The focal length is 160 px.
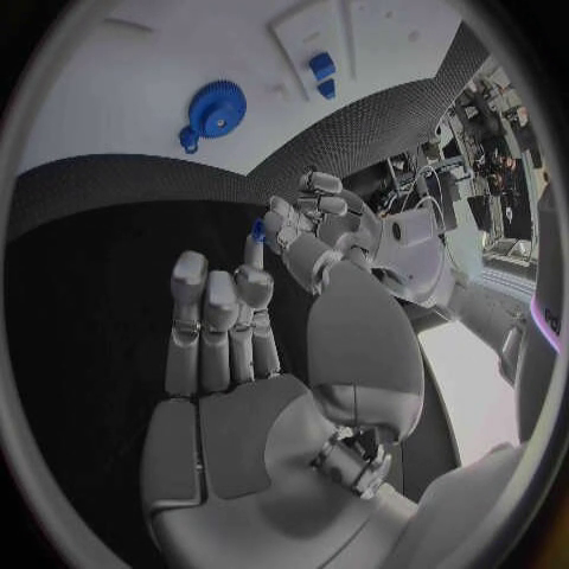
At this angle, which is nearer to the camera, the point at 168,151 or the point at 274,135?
the point at 168,151

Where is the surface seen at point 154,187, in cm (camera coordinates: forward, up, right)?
(18.3, 11.9, -19.2)

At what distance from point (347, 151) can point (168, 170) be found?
1.366ft

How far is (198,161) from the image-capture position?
191 mm

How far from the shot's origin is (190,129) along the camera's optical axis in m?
0.126

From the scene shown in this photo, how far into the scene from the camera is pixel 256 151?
23.6 centimetres

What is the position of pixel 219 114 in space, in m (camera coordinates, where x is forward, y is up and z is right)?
(0.117, 0.135, -0.059)

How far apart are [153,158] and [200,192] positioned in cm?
14.4

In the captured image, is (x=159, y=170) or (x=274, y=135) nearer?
(x=159, y=170)

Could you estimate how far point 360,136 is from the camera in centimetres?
28.9

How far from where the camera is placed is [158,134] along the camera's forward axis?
11.0 cm

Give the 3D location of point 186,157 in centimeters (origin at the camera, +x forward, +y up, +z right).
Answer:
(16.8, 13.8, -12.6)

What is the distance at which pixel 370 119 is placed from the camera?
22.5 centimetres

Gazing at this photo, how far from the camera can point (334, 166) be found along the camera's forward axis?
436 millimetres

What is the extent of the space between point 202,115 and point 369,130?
0.356 m

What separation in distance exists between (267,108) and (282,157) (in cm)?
14.3

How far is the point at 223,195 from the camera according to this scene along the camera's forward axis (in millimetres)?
338

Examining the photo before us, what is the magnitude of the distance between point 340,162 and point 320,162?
93mm

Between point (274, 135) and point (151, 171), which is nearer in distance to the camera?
point (151, 171)

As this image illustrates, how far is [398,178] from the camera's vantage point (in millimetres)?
883

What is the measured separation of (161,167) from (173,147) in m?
0.037
